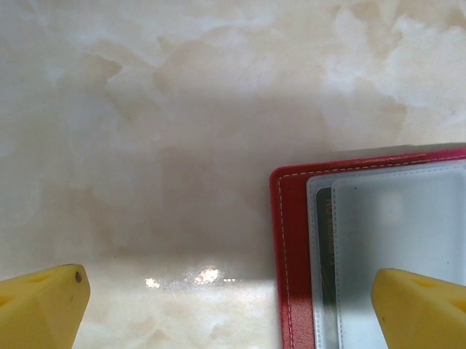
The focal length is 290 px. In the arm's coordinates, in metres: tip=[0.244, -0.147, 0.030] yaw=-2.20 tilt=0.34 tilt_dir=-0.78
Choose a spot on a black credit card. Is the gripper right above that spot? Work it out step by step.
Black credit card: pixel (324, 194)
Going straight down, the gripper lands at: (227, 256)
Offset right in the image ≈ 0.034 m
Offset up in the image ≈ 0.028 m
Image right, in the arm's axes = (cos(yaw), sin(yaw)) = (cos(-2.20), sin(-2.20)) = (-0.589, -0.808)
Image up, in the arm's axes = (-sin(yaw), cos(yaw)) = (0.808, -0.589)
Move = offset right × image right + offset up × image up = 0.034 × (-0.589, -0.808) + 0.028 × (0.808, -0.589) = (0.003, -0.044) m
Goal = tip + move = (0.244, -0.147) + (0.003, -0.044) = (0.247, -0.191) m
Length of the move = √(0.003² + (-0.044)²) = 0.044 m
Lined up (within 0.02 m)? 0.044 ≥ 0.02, so no
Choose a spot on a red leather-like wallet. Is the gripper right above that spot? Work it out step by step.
Red leather-like wallet: pixel (288, 179)
Going straight down, the gripper lands at: (227, 256)
Offset right in the image ≈ 0.021 m
Offset up in the image ≈ 0.033 m
Image right, in the arm's axes = (cos(yaw), sin(yaw)) = (cos(-2.20), sin(-2.20)) = (-0.589, -0.808)
Image up, in the arm's axes = (-sin(yaw), cos(yaw)) = (0.808, -0.589)
Move = offset right × image right + offset up × image up = 0.021 × (-0.589, -0.808) + 0.033 × (0.808, -0.589) = (0.014, -0.036) m
Goal = tip + move = (0.244, -0.147) + (0.014, -0.036) = (0.258, -0.183) m
Length of the move = √(0.014² + (-0.036)²) = 0.039 m
Lined up (within 0.02 m)? 0.039 ≥ 0.02, so no
